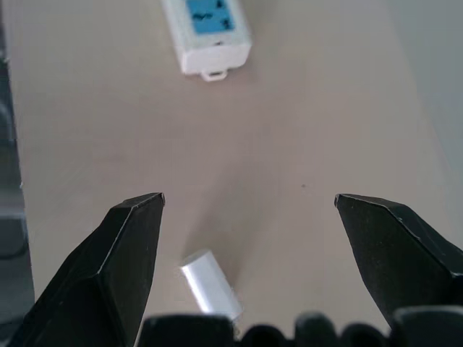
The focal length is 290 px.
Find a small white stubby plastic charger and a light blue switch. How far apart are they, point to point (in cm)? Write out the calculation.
Small white stubby plastic charger: at (211, 36), depth ~ 23.0 cm
Light blue switch: at (211, 16), depth ~ 23.6 cm
Difference across the image ~ 2.0 cm
Depth difference = 23.6 - 23.0 = 0.6 cm
Straight-line distance = sqrt(difference across the image**2 + depth difference**2) = sqrt(2.0**2 + 0.6**2) = 2.1 cm
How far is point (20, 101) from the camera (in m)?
0.214
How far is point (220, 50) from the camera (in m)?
0.237
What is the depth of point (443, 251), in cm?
6.2
